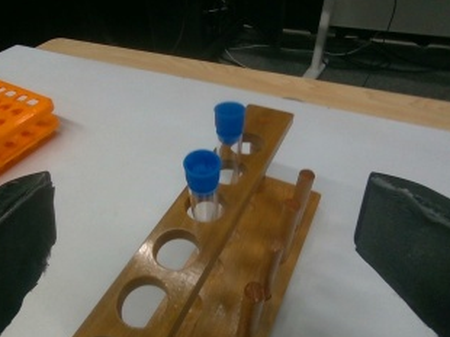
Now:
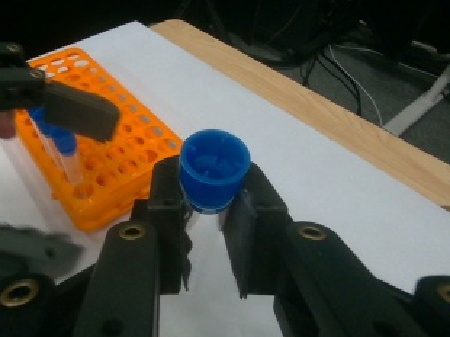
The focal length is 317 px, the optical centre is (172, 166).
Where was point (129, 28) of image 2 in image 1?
[12, 50]
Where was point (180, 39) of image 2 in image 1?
[59, 50]
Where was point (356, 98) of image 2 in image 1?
hidden
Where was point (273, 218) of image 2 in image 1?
on the gripper
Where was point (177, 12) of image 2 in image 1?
hidden
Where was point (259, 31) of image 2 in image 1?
[158, 50]
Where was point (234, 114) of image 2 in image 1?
[103, 82]
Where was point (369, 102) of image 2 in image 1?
hidden
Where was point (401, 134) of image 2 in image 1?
hidden
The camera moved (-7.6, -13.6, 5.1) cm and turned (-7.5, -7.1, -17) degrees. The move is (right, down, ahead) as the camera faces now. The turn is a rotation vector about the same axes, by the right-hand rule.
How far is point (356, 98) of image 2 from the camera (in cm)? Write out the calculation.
In image 1: hidden, so can't triangulate
Depth by eye ≈ 146.6 cm
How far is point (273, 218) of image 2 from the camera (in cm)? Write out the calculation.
In image 1: it moves with the camera, so can't triangulate
Depth by eye ≈ 7.4 cm
